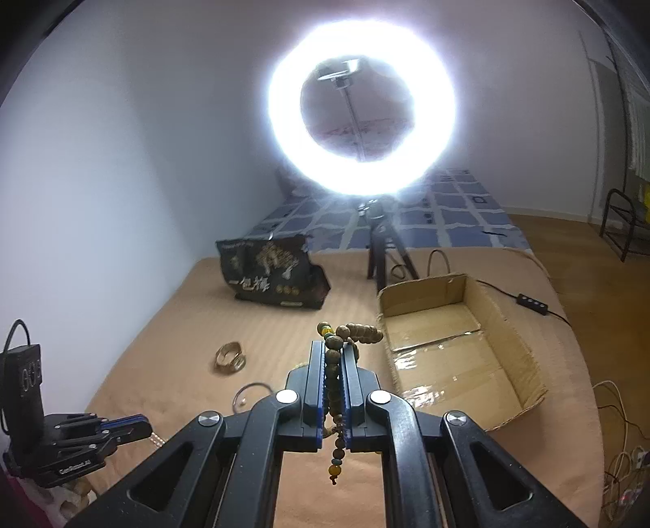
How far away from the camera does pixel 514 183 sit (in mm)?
1219

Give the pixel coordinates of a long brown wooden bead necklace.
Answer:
(349, 331)

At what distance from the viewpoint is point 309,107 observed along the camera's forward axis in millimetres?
1232

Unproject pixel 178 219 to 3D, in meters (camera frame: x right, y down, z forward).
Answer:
(-0.468, -0.196, 0.670)

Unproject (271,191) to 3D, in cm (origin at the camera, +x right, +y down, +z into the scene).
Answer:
(-27.5, -44.5, 115.7)

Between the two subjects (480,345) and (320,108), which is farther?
(320,108)

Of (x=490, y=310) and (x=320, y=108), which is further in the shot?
(x=320, y=108)

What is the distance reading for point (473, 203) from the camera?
81.5cm

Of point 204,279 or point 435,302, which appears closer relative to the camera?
point 435,302

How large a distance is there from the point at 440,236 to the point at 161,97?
97.2cm

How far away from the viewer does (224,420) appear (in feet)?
0.214

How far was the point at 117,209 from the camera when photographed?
0.462m

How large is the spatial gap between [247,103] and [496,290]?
118.9 cm

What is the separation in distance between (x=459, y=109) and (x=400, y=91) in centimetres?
38.2

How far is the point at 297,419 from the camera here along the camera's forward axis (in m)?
0.072

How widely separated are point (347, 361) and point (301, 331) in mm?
353

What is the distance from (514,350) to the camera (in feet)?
0.839

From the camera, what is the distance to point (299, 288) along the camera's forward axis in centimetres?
46.5

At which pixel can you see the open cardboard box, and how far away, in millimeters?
[524,349], 235 millimeters
